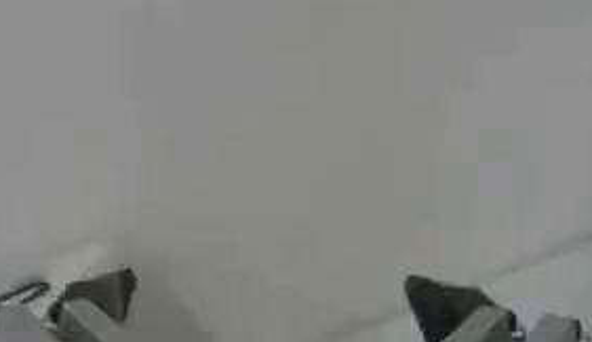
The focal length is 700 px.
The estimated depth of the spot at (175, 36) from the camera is 68cm.
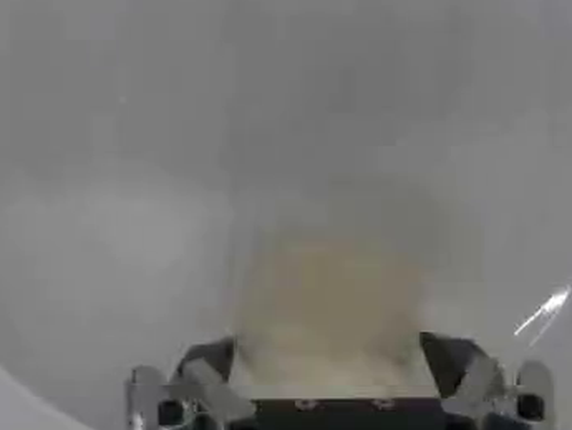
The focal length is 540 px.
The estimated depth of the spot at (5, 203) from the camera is 20cm.
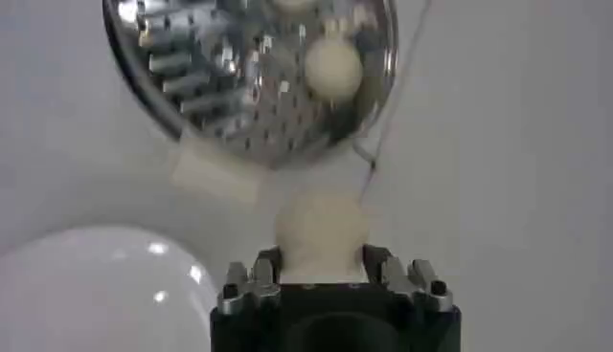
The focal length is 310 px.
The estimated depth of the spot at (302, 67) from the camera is 38cm.
